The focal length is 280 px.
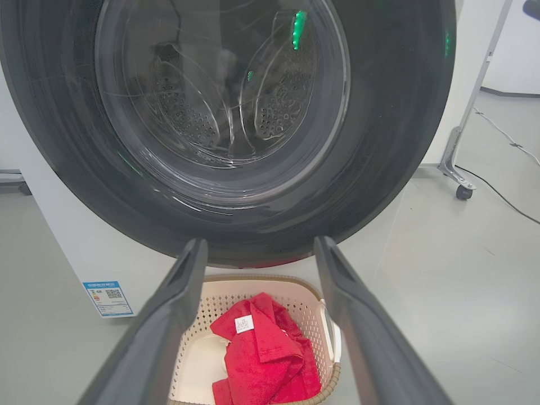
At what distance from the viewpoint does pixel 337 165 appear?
34.2 centimetres

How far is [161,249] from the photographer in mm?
402

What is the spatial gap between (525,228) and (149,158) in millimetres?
1158

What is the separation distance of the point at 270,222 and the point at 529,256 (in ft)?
2.853

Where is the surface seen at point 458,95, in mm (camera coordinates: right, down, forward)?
(656, -372, 986)

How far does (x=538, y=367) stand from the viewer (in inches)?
20.07

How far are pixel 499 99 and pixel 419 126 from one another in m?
3.265

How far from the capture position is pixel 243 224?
0.388 meters

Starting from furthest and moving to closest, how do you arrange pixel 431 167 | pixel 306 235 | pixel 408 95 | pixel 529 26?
pixel 529 26
pixel 431 167
pixel 306 235
pixel 408 95

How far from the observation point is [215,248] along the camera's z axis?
1.297ft

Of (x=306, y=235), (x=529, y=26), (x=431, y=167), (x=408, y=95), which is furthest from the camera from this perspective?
(x=529, y=26)

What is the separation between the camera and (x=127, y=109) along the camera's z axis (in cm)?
36.3

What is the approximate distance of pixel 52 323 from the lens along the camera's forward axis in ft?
1.782

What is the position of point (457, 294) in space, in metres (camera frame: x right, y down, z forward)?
(0.455, 0.224, 0.665)

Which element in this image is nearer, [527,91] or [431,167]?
[431,167]

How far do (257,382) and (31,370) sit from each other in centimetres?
43.2

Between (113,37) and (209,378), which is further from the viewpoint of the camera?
(209,378)

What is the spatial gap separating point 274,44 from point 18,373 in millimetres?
697

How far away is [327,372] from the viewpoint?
393 mm

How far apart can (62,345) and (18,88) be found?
0.488 m

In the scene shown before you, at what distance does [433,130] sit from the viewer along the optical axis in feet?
0.963

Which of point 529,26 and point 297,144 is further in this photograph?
point 529,26

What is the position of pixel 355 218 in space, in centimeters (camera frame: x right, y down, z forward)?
(11.0, 2.2, 35.6)
